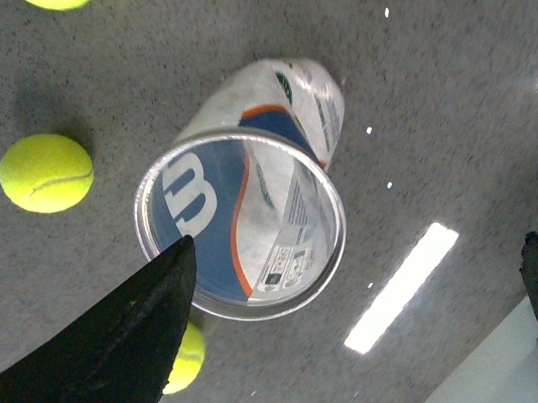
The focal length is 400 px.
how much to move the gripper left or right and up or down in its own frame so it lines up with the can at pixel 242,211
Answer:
left 3.9 cm, down 2.9 cm
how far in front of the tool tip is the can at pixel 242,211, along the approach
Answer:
5.7 cm
